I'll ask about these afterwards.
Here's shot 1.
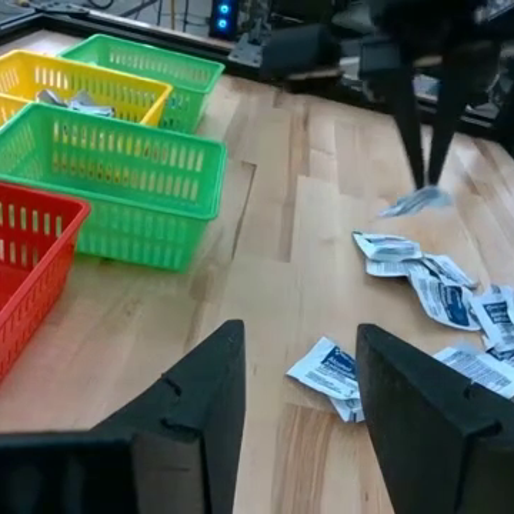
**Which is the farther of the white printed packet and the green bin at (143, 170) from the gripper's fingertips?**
the green bin

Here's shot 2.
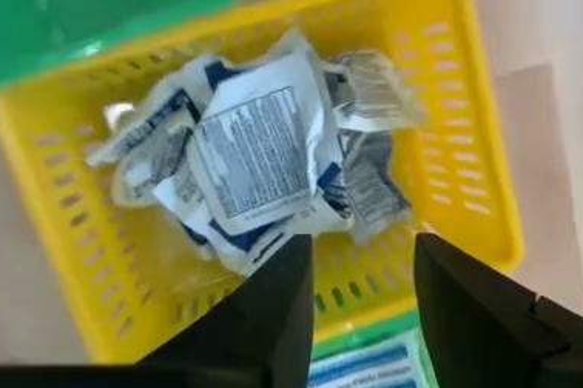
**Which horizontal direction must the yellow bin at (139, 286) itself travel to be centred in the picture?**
right

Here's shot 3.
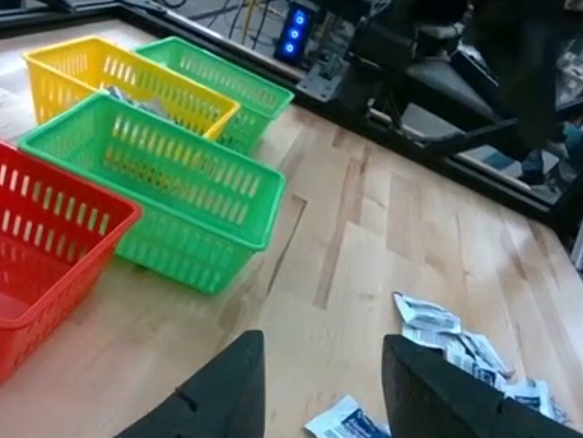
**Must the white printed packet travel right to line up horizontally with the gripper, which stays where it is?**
no

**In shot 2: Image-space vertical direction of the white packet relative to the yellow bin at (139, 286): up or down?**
up

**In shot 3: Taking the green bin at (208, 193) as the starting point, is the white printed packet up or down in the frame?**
down

